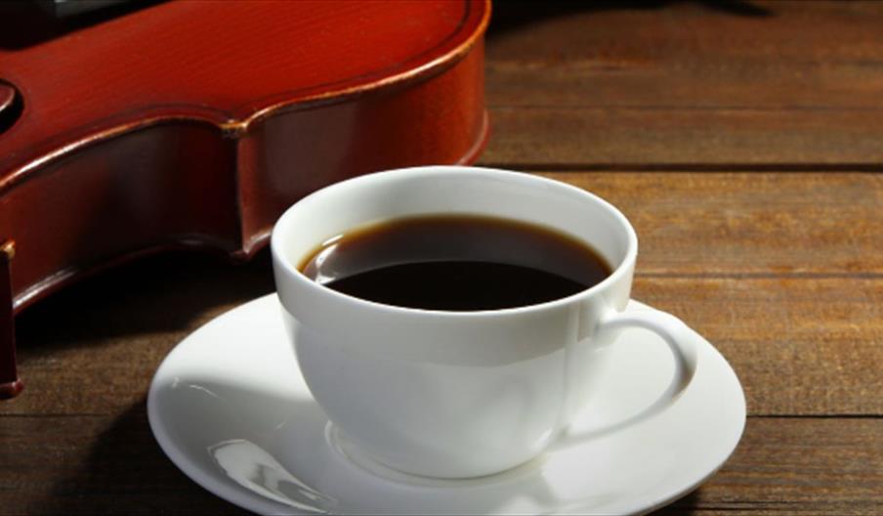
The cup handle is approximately 0.025 m in width.
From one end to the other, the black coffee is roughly 0.079 m.
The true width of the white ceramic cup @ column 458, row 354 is 0.097 m.
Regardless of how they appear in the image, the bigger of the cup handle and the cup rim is the cup rim.
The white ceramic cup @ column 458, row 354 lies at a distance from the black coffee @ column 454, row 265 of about 0.061 m.
